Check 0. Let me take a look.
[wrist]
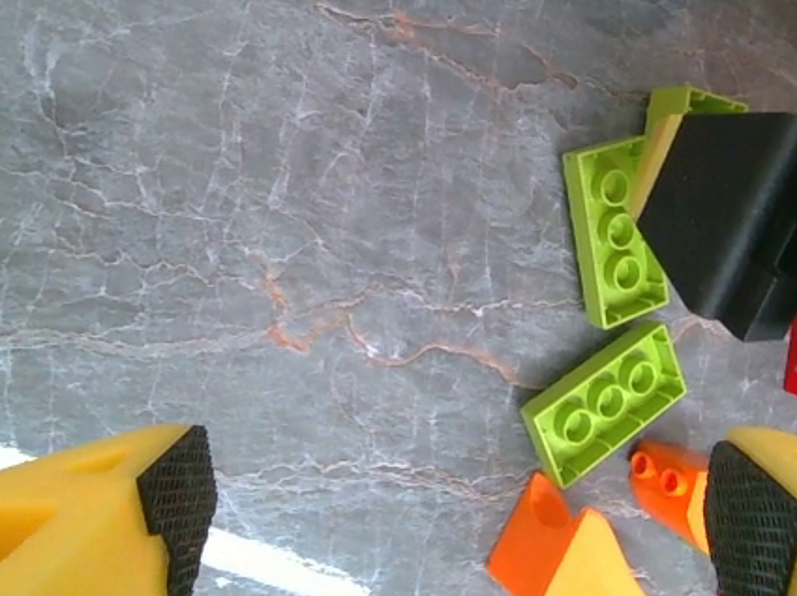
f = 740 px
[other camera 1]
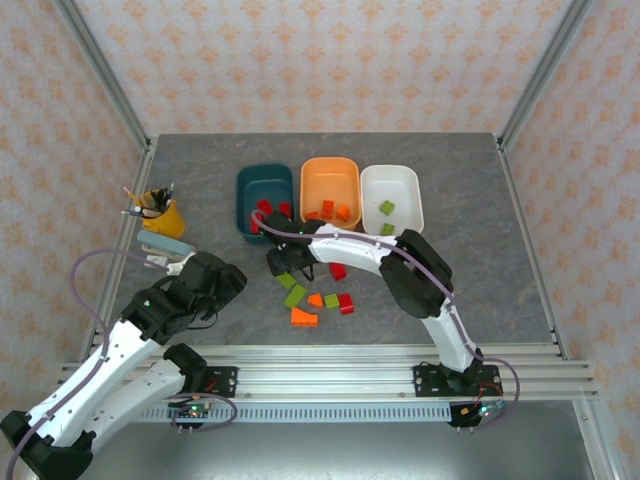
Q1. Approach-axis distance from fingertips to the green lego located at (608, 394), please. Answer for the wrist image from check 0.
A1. approximately 0.144 m

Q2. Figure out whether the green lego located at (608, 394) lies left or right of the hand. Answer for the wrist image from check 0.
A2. right

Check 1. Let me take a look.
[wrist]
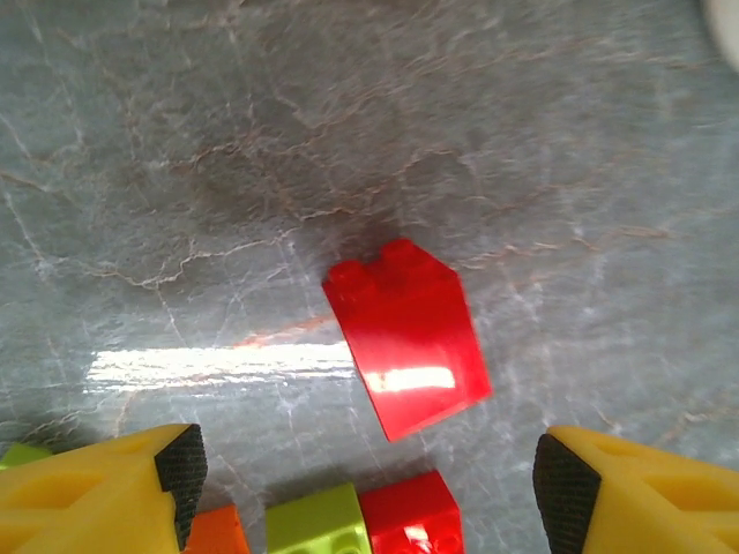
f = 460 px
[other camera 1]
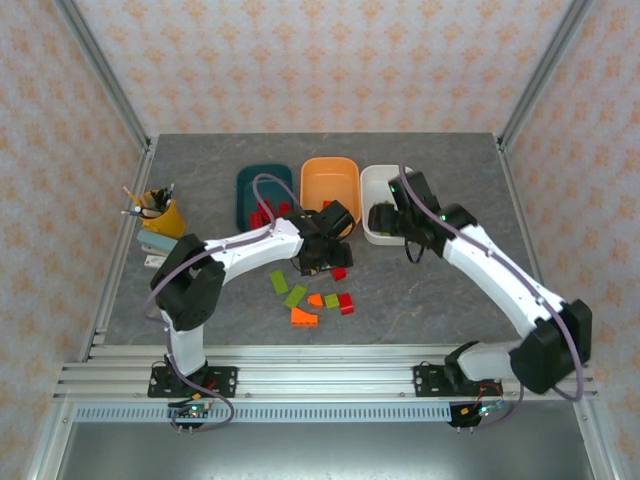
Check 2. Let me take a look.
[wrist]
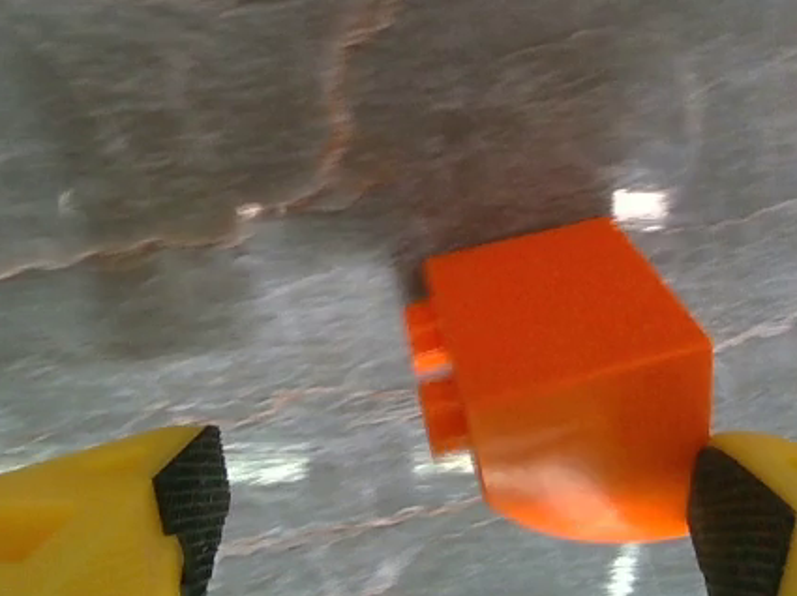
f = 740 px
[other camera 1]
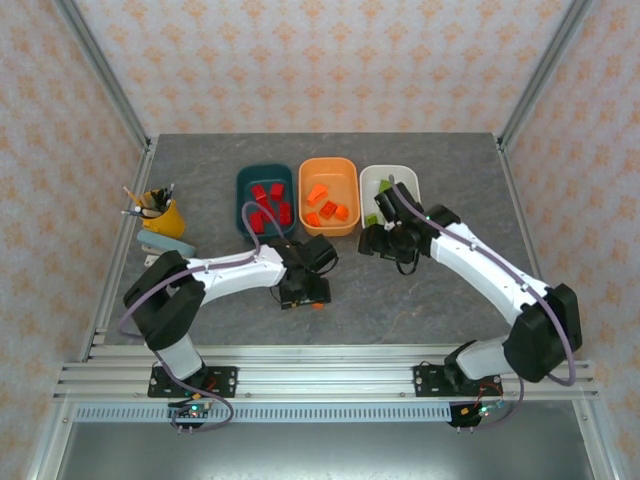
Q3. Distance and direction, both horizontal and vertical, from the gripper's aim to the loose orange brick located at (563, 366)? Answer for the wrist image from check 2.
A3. 0.012 m to the right and 0.018 m up

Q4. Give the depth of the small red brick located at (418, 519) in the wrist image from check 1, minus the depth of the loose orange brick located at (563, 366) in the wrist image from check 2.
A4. 0.069 m

